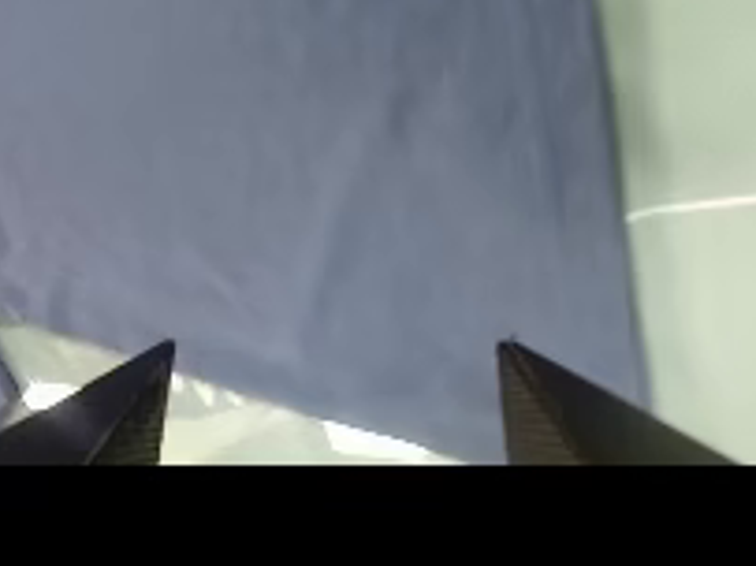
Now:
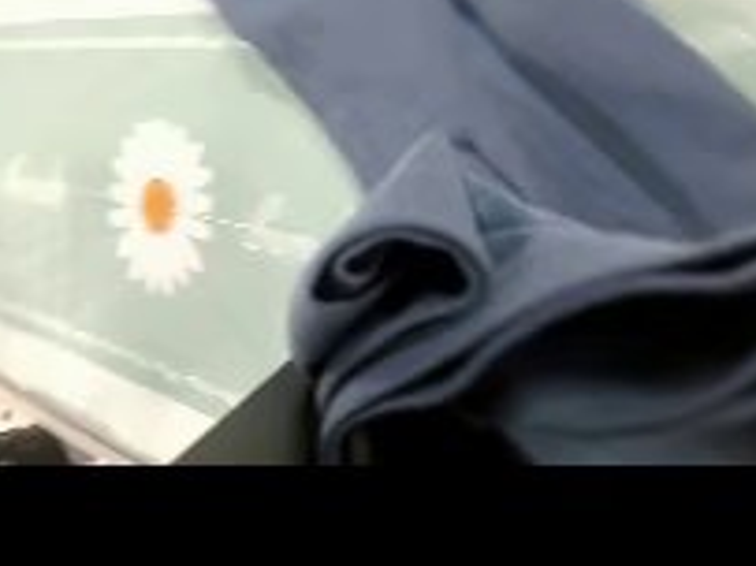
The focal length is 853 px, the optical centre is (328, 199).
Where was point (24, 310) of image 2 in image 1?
out of view
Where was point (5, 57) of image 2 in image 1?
out of view
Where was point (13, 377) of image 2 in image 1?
out of view
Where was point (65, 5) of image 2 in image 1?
out of view
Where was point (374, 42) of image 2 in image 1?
out of view
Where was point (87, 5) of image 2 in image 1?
out of view
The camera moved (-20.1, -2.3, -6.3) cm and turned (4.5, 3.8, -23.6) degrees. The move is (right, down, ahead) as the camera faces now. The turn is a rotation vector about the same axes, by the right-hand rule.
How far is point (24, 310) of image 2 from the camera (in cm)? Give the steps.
Same point in image 1: out of view, so can't triangulate
Estimated depth ≈ 74.3 cm
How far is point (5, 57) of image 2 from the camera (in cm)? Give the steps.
Same point in image 1: out of view, so can't triangulate
Estimated depth ≈ 75.8 cm
